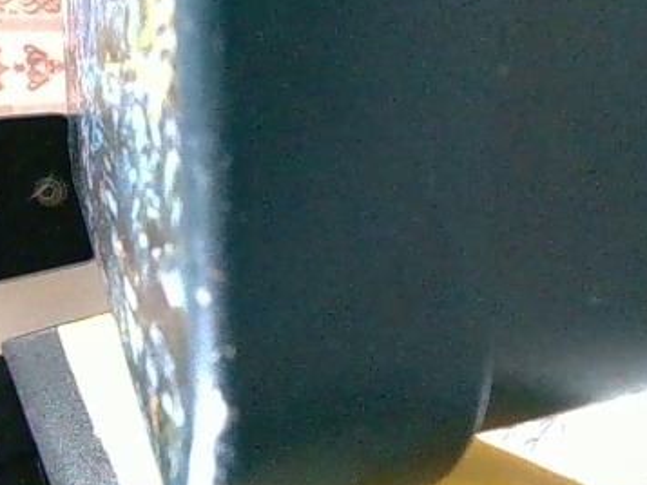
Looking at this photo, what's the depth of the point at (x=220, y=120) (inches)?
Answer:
Its depth is about 1.5 inches.
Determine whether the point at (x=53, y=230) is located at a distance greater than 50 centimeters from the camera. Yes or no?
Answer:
No.
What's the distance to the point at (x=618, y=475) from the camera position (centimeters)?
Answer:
Roughly 12.2 centimeters.
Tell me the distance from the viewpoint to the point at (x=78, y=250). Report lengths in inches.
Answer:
The camera is 7.5 inches from the point at (x=78, y=250).
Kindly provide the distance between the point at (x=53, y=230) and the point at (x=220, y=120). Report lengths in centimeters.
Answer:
Looks like 16.2 centimeters.
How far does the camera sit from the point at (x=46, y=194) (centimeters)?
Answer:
I'd estimate 18.7 centimeters.
